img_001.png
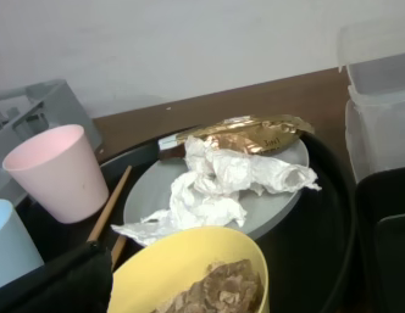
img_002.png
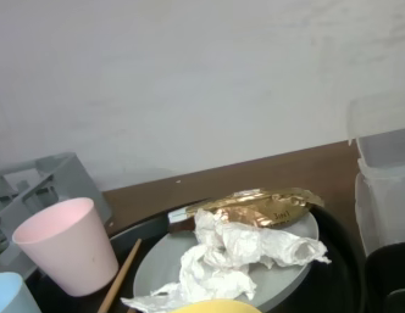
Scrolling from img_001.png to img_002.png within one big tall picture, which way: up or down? up
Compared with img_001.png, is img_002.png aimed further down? no
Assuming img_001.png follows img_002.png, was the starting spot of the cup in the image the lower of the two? yes
